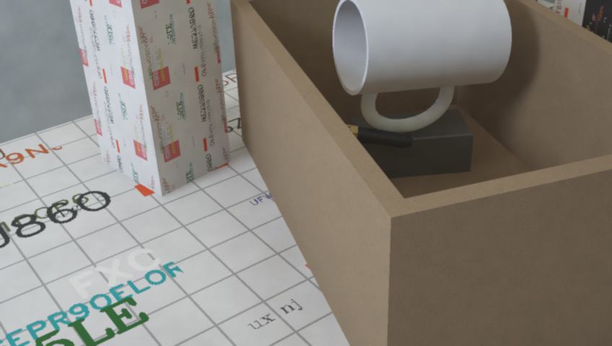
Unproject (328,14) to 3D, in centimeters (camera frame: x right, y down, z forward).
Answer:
(1.7, -12.1, 58.5)

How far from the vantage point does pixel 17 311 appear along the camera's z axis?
18.07 inches

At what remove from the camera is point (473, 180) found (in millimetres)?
559

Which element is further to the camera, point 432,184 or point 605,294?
point 432,184

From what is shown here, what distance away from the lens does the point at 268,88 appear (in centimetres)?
49.9

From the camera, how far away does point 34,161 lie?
2.004 feet

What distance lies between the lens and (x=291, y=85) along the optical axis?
438 mm

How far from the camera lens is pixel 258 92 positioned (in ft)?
1.75

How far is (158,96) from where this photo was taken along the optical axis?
52.4 cm

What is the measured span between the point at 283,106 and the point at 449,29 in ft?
0.39

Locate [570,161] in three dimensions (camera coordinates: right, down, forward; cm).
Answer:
(17.9, -0.8, 51.7)

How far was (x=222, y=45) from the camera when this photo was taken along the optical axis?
1055mm

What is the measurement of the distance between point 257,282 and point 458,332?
0.15 m

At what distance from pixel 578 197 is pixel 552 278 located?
0.153 ft

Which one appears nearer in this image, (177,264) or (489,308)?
(489,308)

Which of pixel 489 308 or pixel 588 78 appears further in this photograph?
pixel 588 78

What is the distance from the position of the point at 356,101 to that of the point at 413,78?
0.13m

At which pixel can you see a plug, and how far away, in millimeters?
(381, 137), 538 millimeters
